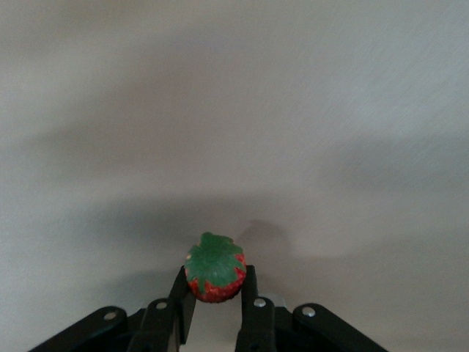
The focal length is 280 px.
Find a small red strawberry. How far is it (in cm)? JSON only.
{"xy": [215, 263], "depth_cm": 13.2}
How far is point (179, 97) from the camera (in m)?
0.186
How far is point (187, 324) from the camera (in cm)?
13.2
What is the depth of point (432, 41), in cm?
15.5
